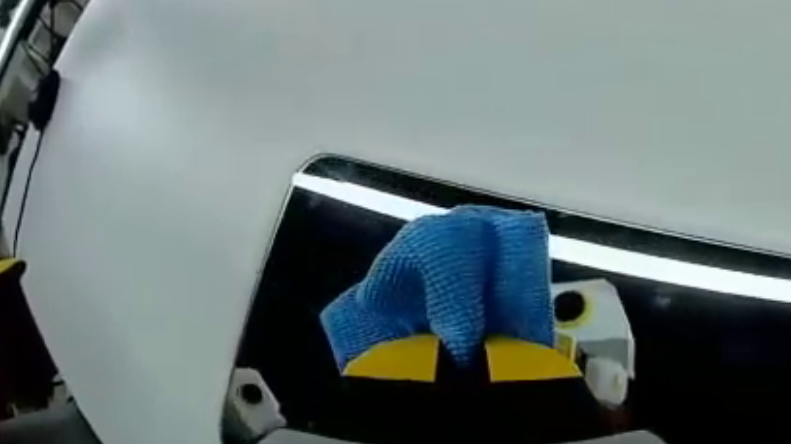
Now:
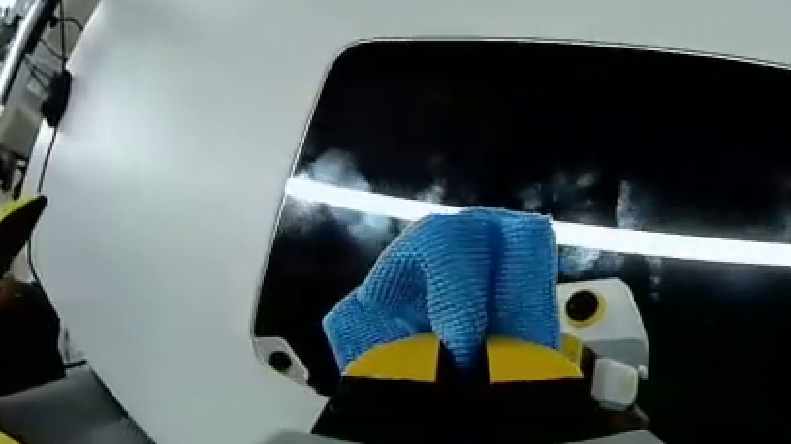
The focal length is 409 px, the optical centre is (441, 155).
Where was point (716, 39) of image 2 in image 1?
[745, 201]
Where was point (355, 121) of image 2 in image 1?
[332, 243]
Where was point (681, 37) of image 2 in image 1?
[707, 196]
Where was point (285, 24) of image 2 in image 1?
[268, 89]
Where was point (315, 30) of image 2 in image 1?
[298, 106]
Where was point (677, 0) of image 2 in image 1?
[712, 143]
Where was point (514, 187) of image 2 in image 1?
hidden
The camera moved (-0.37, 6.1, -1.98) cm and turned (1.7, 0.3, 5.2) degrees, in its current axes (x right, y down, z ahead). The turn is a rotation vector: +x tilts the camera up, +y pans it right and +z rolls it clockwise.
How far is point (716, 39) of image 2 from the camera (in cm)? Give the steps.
In image 1: (745, 201)
Lens distortion: too large to triangulate
Depth by eye ≈ 14.3 cm
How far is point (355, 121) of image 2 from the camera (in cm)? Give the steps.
In image 1: (332, 243)
Lens distortion: small
Corrected for the turn = (332, 243) rotated by (-1.7, -0.3, -5.2) degrees = (338, 266)
Shift in y = 266 − 121 = 145 px
Pixels from centre = 266 − 155 = 111 px
Depth = (focal length × move down − pixels from centre × move ahead) ÷ shift = (409 × 6.1 − 111 × (-1.98)) ÷ 145 = (2494.9 − (-219.78)) ÷ 145 = 2714.68 ÷ 145 = 18.7 cm
